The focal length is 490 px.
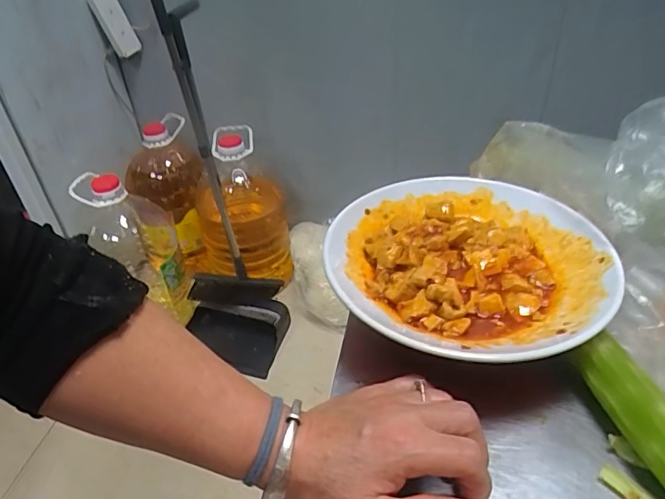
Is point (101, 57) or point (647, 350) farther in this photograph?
point (101, 57)

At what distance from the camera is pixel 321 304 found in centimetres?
142.3

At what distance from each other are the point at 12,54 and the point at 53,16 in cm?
14.7

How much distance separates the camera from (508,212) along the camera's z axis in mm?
445

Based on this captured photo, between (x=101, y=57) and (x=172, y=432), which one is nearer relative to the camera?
(x=172, y=432)

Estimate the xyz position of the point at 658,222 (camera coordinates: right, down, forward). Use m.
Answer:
(0.250, -0.021, 0.394)

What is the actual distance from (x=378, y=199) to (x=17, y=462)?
113.1 centimetres

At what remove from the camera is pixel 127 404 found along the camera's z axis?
0.251 m

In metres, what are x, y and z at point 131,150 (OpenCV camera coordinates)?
(-0.588, -0.290, 1.409)

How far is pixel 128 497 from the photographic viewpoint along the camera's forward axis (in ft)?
3.497

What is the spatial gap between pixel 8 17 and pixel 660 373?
4.207ft

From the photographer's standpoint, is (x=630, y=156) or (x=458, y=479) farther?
(x=630, y=156)

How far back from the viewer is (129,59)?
135.5 centimetres

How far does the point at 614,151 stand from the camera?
421mm

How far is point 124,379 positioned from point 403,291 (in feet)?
0.662

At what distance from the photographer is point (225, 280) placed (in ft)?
4.475

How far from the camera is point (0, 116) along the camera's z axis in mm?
1007

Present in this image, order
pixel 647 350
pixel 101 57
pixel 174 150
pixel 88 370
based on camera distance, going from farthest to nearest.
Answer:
pixel 174 150
pixel 101 57
pixel 647 350
pixel 88 370

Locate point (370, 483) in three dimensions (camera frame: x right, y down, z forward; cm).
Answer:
(1.9, 11.9, 25.2)

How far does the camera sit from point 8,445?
3.612ft

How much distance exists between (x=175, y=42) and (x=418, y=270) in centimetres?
78.5

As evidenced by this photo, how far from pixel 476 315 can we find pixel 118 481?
1.043 m

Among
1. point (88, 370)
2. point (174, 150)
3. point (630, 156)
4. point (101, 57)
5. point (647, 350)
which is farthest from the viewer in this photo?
point (174, 150)
